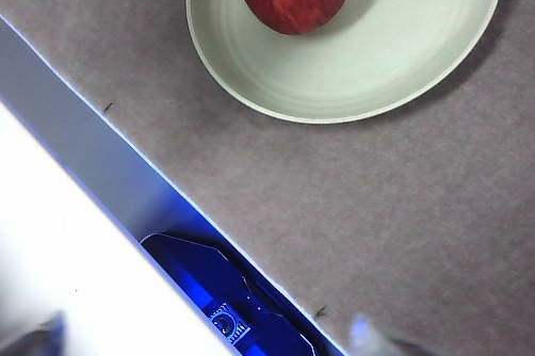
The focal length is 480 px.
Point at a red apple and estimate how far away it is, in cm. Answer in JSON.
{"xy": [291, 6], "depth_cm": 29.2}
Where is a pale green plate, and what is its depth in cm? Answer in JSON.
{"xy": [400, 34], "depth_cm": 31.6}
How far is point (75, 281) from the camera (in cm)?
35.4
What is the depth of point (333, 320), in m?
0.306
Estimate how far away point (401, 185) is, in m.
0.308
